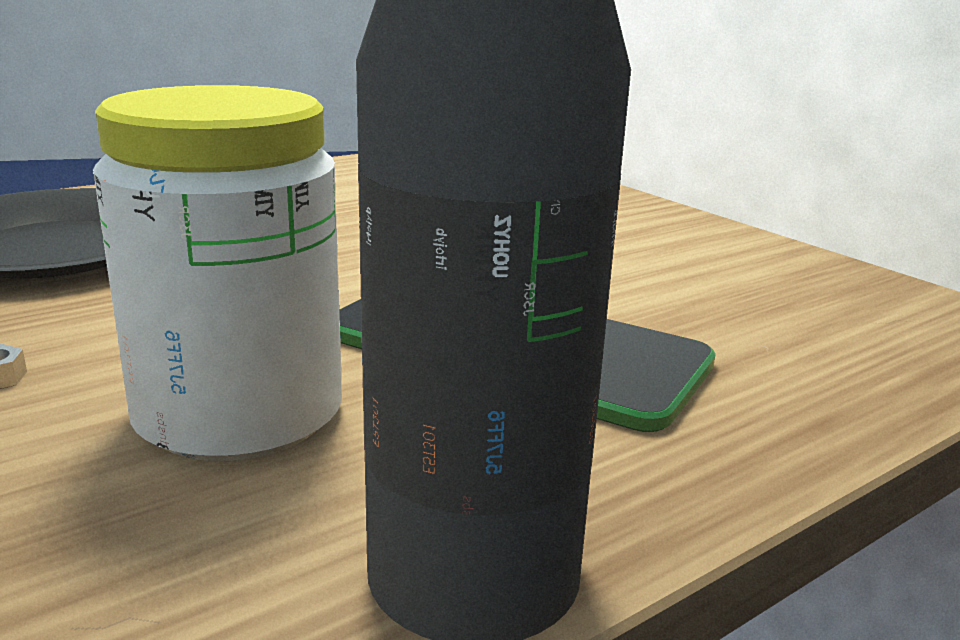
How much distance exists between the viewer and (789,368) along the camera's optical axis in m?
0.371

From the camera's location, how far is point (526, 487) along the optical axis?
20.1cm

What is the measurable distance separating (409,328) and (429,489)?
4.0 centimetres

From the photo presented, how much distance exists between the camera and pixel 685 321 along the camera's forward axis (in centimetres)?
41.4

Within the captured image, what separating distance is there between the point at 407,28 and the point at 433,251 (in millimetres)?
44

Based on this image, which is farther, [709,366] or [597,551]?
[709,366]

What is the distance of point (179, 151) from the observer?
0.807 ft

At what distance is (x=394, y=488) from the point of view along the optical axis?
208mm

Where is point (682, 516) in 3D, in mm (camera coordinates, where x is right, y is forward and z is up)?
(63, 271, -61)

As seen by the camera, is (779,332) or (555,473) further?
(779,332)

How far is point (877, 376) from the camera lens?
367 mm

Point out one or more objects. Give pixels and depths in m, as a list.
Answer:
- jar (221, 266): 0.258 m

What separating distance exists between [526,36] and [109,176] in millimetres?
152

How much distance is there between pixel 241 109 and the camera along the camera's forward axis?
0.263m

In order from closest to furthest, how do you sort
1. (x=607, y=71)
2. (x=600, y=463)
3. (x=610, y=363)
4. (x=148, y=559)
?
(x=607, y=71), (x=148, y=559), (x=600, y=463), (x=610, y=363)

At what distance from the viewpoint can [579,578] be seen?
23.6 cm

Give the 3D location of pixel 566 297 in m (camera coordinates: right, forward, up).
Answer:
(0.019, 0.186, 0.005)

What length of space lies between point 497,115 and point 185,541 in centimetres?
16.1
